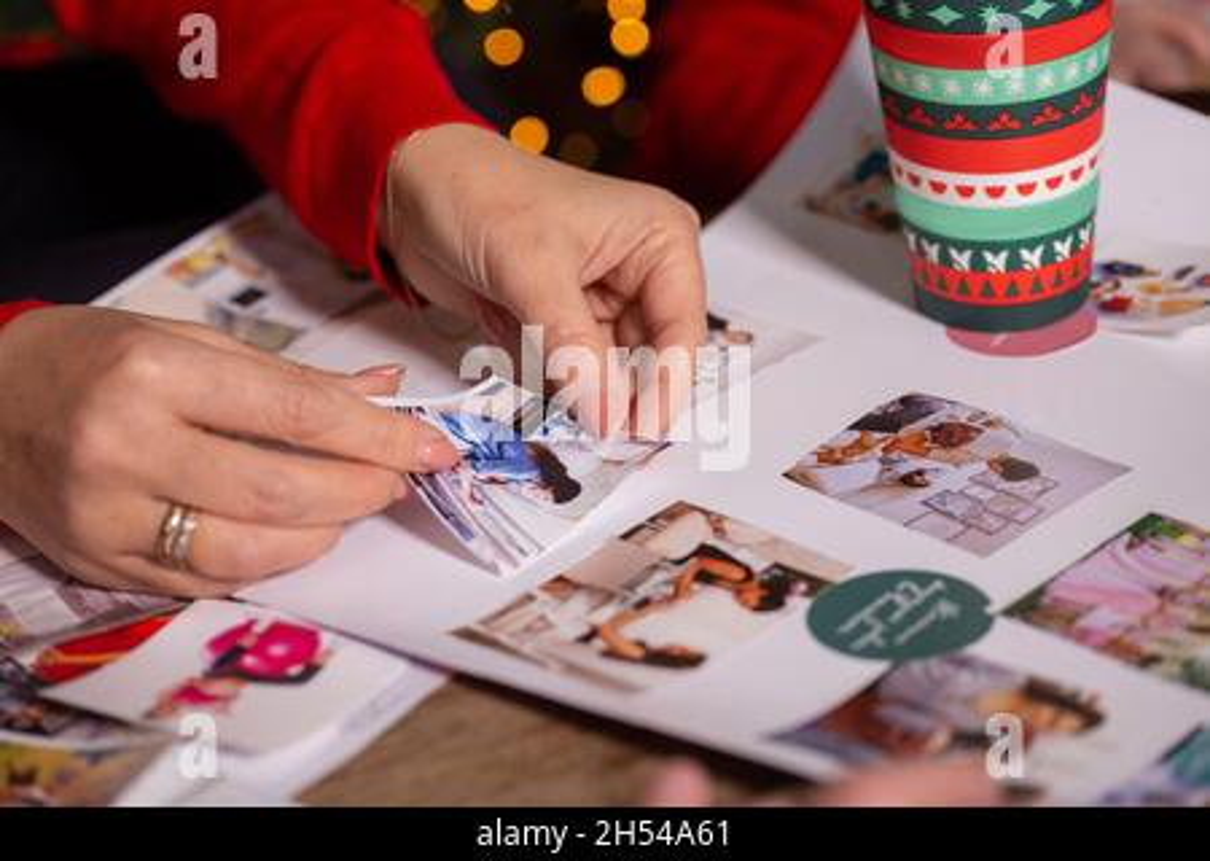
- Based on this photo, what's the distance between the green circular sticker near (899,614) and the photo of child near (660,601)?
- 6.3 cm
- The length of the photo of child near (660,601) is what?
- 10.2 cm
